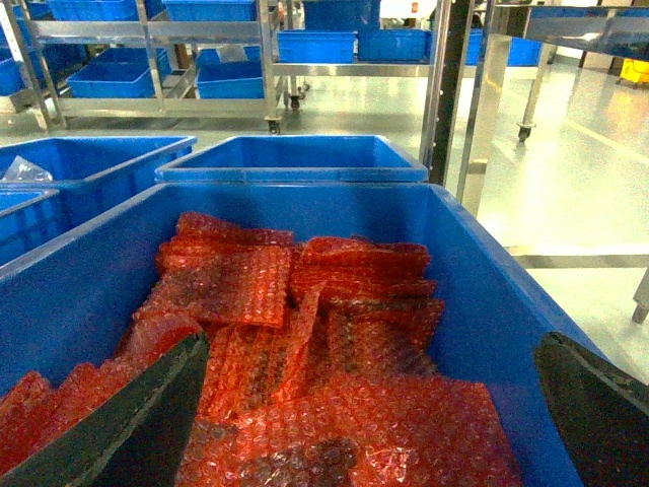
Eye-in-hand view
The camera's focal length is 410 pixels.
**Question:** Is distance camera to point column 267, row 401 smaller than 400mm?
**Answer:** Yep

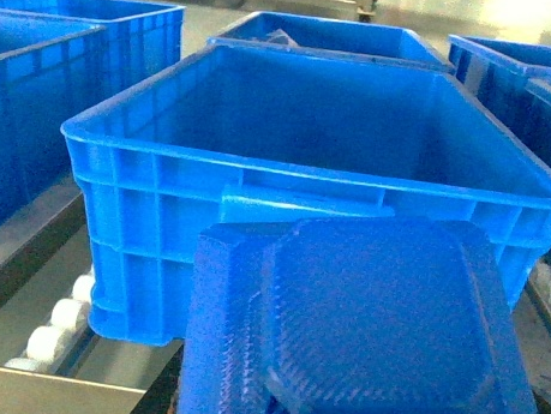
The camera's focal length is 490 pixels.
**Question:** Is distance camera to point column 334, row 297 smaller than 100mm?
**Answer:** Yep

